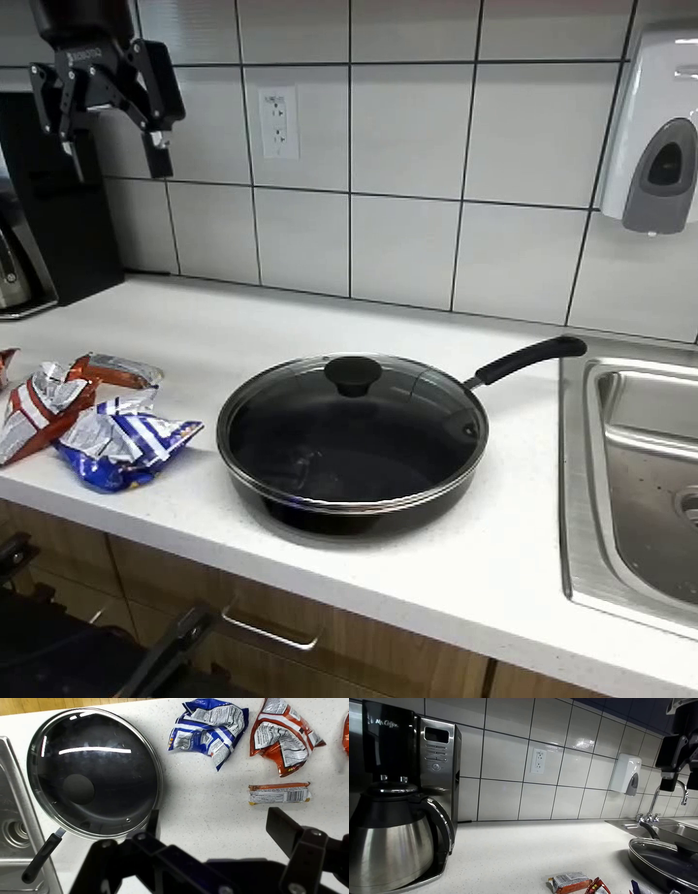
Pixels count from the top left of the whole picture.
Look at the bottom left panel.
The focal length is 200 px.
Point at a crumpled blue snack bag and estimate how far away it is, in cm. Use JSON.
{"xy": [210, 730], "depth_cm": 38.1}
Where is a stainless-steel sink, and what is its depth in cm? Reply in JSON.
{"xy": [24, 798], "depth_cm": 50.1}
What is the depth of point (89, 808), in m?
0.485
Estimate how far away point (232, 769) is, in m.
0.433
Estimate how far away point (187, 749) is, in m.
0.398
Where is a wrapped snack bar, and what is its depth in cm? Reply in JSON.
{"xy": [281, 793], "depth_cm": 41.9}
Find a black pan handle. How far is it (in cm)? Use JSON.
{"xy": [42, 858], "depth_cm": 46.6}
